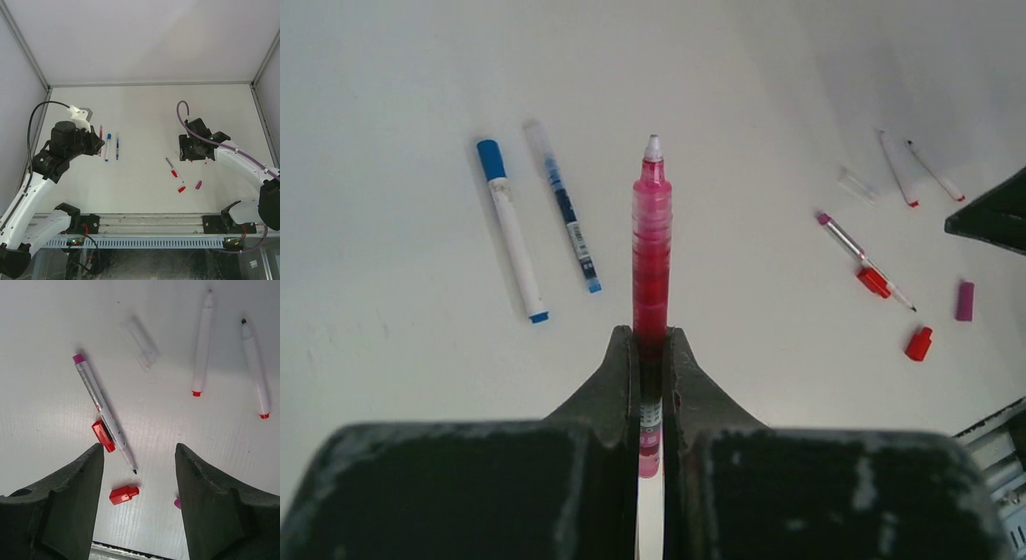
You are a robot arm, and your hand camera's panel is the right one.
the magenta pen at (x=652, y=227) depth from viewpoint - 10.7 cm
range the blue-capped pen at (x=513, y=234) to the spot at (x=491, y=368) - 10.2 cm
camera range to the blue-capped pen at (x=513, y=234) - 34.2 cm
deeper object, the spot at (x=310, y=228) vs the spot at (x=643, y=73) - the spot at (x=643, y=73)
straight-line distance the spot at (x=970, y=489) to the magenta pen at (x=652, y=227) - 8.4 cm
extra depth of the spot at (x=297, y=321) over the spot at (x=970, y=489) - 27.3 cm
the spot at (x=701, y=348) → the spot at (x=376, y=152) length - 29.1 cm
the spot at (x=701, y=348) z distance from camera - 38.0 cm
